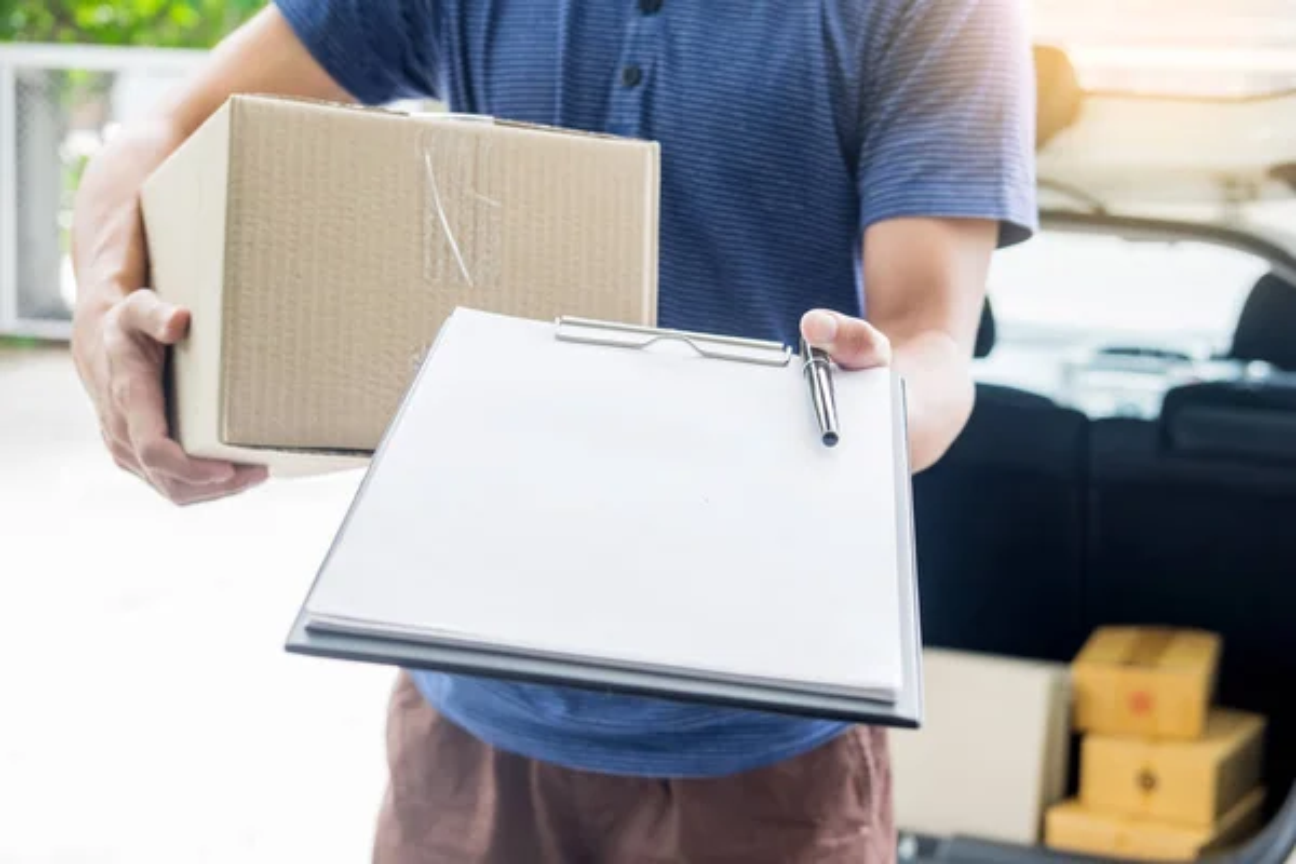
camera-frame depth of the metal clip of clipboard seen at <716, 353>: 48 in.
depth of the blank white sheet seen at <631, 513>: 44 in.
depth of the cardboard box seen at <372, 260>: 50 in.
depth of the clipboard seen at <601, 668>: 42 in.
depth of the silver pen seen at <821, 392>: 46 in.
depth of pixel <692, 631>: 42 in.
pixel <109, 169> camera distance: 59 in.
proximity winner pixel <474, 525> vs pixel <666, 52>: Pixel <474, 525>.
